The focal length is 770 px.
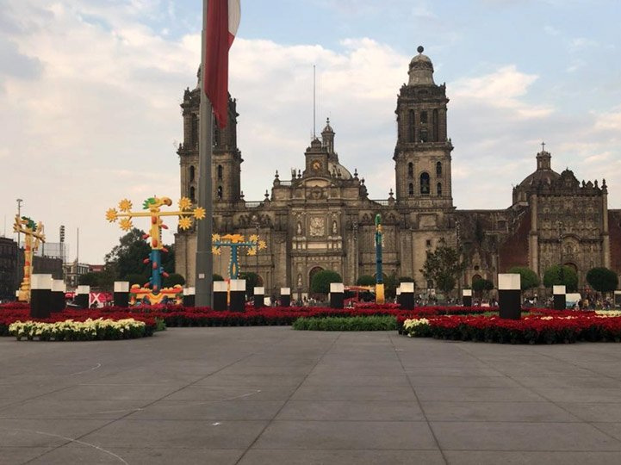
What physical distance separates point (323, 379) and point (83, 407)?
3.82 m

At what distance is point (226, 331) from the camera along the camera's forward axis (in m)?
25.2

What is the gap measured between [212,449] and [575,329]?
13954 millimetres

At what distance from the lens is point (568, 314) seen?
24.5 meters

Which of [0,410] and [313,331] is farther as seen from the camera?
[313,331]

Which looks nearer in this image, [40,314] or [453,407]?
[453,407]

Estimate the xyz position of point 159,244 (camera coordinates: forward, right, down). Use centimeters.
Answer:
(3406, -670, 56)

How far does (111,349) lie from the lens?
17.0 m

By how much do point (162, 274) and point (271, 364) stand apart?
2232cm

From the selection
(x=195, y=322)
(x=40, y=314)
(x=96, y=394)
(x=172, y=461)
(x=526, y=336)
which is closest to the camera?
(x=172, y=461)

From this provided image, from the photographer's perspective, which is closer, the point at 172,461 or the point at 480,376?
the point at 172,461

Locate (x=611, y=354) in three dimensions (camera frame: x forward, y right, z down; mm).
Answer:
(15359, 6029, 2444)

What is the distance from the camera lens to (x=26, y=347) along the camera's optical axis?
57.8 ft

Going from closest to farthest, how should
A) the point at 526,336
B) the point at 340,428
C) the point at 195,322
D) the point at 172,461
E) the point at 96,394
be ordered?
the point at 172,461 → the point at 340,428 → the point at 96,394 → the point at 526,336 → the point at 195,322

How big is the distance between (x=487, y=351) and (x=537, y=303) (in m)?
62.1

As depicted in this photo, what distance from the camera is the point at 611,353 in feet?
51.1

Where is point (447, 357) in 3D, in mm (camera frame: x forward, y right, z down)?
(14711, 2631, 2407)

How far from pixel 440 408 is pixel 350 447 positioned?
2.24m

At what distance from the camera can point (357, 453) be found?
648 cm

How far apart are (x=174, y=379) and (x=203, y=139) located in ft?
73.6

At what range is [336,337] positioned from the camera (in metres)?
21.6

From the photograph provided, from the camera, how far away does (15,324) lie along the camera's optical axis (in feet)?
66.1

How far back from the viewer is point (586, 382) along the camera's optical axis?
10766 mm
